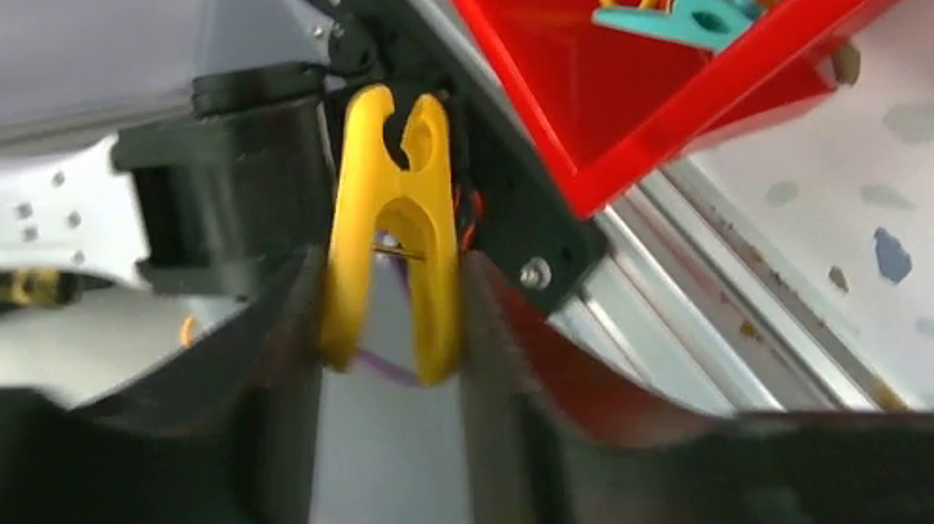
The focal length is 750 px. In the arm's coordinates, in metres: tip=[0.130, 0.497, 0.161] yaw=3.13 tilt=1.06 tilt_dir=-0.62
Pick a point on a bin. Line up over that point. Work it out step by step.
Bin: pixel (612, 102)
Going straight down, the gripper lands at: (791, 143)
Error right in the picture ≈ -0.022 m
Error up in the picture ≈ 0.017 m
Picture right, in the arm's axes = (cos(yaw), sin(yaw)) = (cos(3.13), sin(3.13)) = (-1.000, 0.012)
Picture up, in the arm's axes = (-sin(yaw), cos(yaw)) = (-0.012, -1.000)
Move = error right · picture right + error up · picture up = -0.022 · (-1.000, 0.012) + 0.017 · (-0.012, -1.000) = (0.022, -0.017) m
New position = tip + move = (0.130, 0.497) + (0.022, -0.017) = (0.152, 0.480) m
Distance to move = √(0.022² + (-0.017)²) = 0.028 m
Lined up to begin with (within 0.02 m)? 0.028 ≥ 0.02, so no
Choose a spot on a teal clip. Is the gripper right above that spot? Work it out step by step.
Teal clip: pixel (708, 16)
Going straight down, the gripper lands at: (791, 143)
Error right in the picture ≈ -0.006 m
Error up in the picture ≈ 0.042 m
Picture right, in the arm's axes = (cos(yaw), sin(yaw)) = (cos(3.13), sin(3.13)) = (-1.000, 0.012)
Picture up, in the arm's axes = (-sin(yaw), cos(yaw)) = (-0.012, -1.000)
Move = error right · picture right + error up · picture up = -0.006 · (-1.000, 0.012) + 0.042 · (-0.012, -1.000) = (0.005, -0.042) m
New position = tip + move = (0.130, 0.497) + (0.005, -0.042) = (0.135, 0.455) m
Distance to move = √(0.005² + (-0.042)²) = 0.042 m
Lined up (within 0.02 m)? 0.042 ≥ 0.02, so no
